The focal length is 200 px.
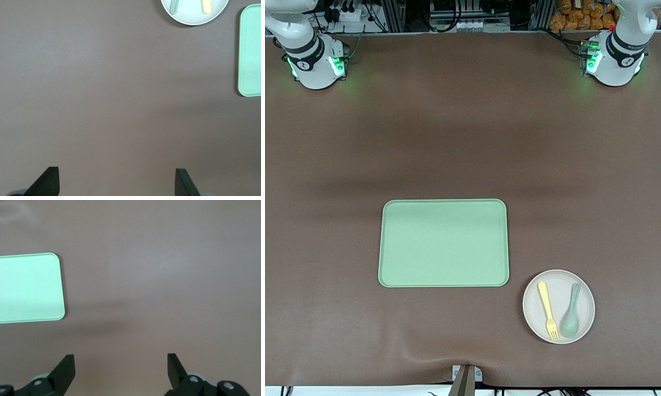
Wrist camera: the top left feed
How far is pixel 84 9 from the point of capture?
574 mm

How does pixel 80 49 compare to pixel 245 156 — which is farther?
pixel 245 156

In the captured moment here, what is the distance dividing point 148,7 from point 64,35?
25.8 centimetres

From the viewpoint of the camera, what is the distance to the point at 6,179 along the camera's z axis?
0.669 m

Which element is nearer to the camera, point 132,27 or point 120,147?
point 132,27

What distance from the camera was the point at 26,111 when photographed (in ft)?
2.053

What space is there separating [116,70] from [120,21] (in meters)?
0.141

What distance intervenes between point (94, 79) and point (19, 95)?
24.5cm

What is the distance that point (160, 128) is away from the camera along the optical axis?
25.04 inches

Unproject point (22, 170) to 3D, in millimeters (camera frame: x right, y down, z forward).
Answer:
(-371, 251, 663)

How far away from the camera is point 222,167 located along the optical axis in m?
0.660

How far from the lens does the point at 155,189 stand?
675mm

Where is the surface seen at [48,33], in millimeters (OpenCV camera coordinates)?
(-242, -190, 585)

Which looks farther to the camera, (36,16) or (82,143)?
(82,143)

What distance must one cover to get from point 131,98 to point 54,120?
0.846 feet

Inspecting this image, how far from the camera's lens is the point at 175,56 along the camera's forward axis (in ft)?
1.959

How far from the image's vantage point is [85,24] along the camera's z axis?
0.581 m

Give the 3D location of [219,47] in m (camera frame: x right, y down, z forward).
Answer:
(0.266, -0.152, 0.593)

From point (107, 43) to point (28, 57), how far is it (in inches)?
9.51

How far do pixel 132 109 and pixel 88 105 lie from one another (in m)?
0.139

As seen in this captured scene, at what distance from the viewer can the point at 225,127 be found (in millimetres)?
636
